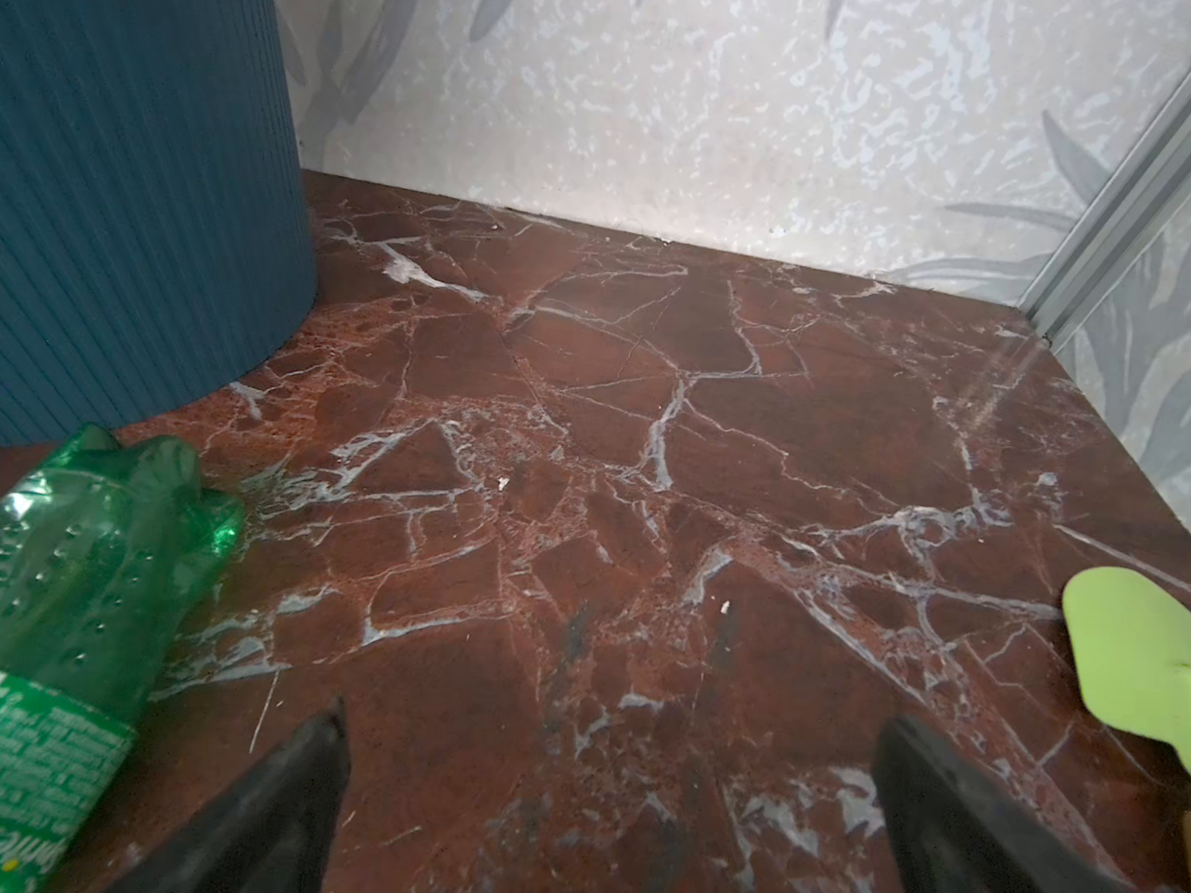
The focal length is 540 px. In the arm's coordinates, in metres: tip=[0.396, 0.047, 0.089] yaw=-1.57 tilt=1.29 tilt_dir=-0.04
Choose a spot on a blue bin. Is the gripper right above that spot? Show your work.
Blue bin: at (90, 269)
Going straight down, the gripper lands at: (559, 852)
Offset right in the image ≈ -0.173 m
Offset up in the image ≈ 0.138 m
Image right, in the arm's axes = (cos(yaw), sin(yaw)) = (cos(-1.57), sin(-1.57)) = (0.001, -1.000)
Image up, in the arm's axes = (-sin(yaw), cos(yaw)) = (1.000, 0.001)
Move = offset right × image right + offset up × image up = -0.173 × (0.001, -1.000) + 0.138 × (1.000, 0.001) = (0.138, 0.173) m
Goal = tip + move = (0.396, 0.047) + (0.138, 0.173) = (0.534, 0.220) m
Distance to move = √(0.138² + 0.173²) = 0.221 m
Lined up (within 0.02 m)? 0.221 ≥ 0.02, so no
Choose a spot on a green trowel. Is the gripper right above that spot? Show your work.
Green trowel: at (1169, 688)
Going straight down, the gripper lands at: (559, 852)
Offset right in the image ≈ 0.221 m
Offset up in the image ≈ 0.047 m
Image right, in the arm's axes = (cos(yaw), sin(yaw)) = (cos(-1.57), sin(-1.57)) = (0.001, -1.000)
Image up, in the arm's axes = (-sin(yaw), cos(yaw)) = (1.000, 0.001)
Move = offset right × image right + offset up × image up = 0.221 × (0.001, -1.000) + 0.047 × (1.000, 0.001) = (0.047, -0.221) m
Goal = tip + move = (0.396, 0.047) + (0.047, -0.221) = (0.443, -0.174) m
Distance to move = √(0.047² + (-0.221)²) = 0.226 m
Lined up (within 0.02 m)? 0.226 ≥ 0.02, so no
